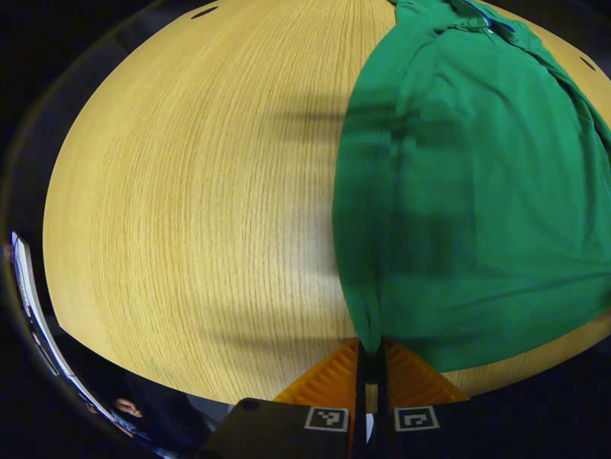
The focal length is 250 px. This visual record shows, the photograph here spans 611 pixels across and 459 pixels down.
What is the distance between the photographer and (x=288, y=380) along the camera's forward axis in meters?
0.145

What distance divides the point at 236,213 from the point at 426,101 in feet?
0.516

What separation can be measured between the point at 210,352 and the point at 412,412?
154 mm

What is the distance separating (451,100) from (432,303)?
167mm

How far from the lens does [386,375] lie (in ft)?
0.295

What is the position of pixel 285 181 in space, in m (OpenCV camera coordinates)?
(-0.013, -0.034, 0.150)

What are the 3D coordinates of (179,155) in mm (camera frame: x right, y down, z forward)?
(-104, -65, 167)

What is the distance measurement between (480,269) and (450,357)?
74mm

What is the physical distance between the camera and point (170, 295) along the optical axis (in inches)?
6.45

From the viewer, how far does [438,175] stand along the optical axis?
0.435 feet

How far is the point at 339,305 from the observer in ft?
0.463

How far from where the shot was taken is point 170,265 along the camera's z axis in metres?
0.164

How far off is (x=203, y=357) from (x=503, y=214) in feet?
0.834

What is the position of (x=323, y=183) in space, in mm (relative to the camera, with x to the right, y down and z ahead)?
(10, -32, 146)

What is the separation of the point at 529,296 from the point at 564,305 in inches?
2.04

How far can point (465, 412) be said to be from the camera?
0.045 metres

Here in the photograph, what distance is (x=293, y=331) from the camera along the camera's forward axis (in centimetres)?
14.6

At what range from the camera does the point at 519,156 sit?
0.121 m
